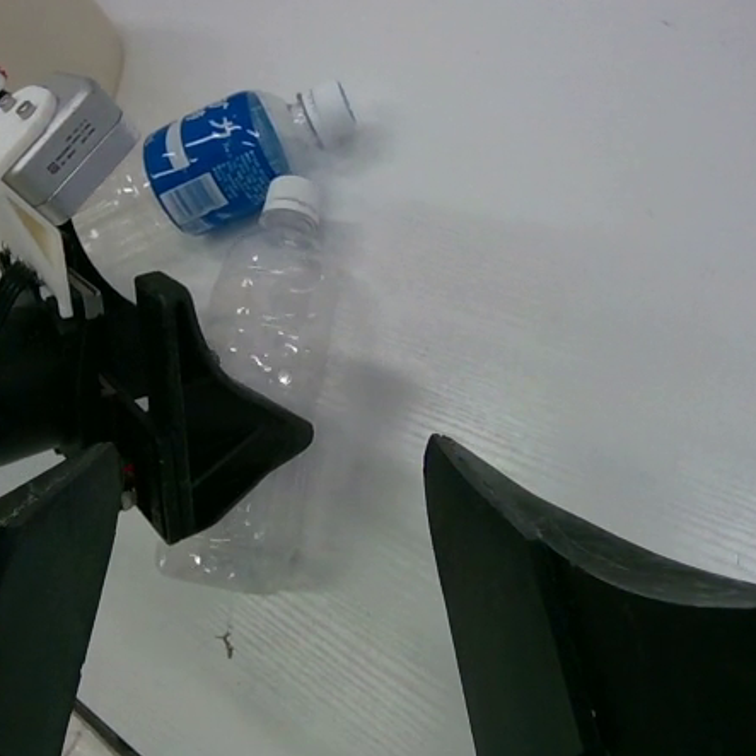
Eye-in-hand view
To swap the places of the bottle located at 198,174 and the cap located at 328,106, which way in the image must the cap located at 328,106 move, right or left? Left.
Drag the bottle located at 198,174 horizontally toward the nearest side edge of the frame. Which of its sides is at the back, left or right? Right.
